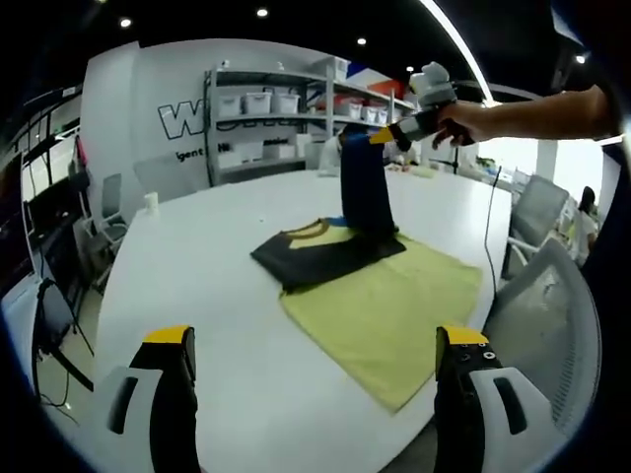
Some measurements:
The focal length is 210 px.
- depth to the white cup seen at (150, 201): 668 mm
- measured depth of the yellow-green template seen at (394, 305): 303 mm
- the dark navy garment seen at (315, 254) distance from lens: 431 mm
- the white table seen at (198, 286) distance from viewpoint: 336 mm
